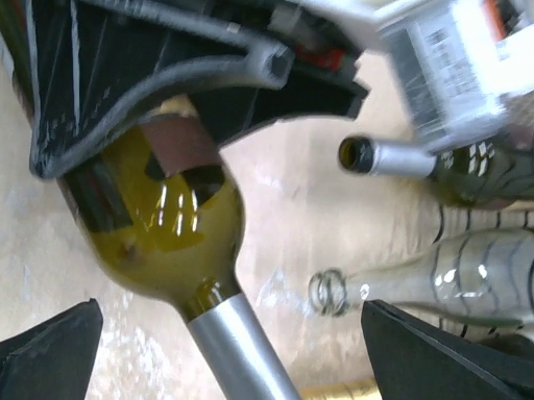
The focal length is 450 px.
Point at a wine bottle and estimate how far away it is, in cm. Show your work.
Location: (468, 281)
Edge pixels: (459, 234), (469, 321)
Apparent span = √((469 − 459)² + (321 − 234)²) = 88 px
Physical span ≈ 6.8 cm
Distance = focal length × physical span / apparent span = 450 × 6.8 / 88 = 34.8 cm
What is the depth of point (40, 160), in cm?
18.8
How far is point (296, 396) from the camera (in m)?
0.184
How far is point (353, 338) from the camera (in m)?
0.380
